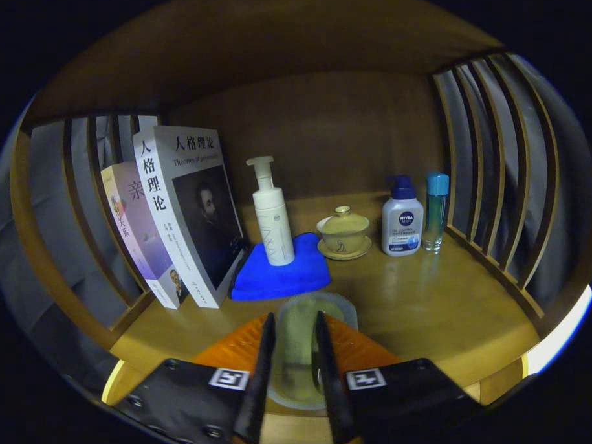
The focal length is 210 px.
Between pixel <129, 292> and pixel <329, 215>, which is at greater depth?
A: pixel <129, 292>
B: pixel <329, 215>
B
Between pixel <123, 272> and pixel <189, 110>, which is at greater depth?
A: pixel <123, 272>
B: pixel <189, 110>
B
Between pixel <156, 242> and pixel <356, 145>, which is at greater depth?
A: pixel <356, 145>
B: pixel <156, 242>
A
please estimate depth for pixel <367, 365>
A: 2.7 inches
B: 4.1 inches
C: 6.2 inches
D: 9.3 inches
A
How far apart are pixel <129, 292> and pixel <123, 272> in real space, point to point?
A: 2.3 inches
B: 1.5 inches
B
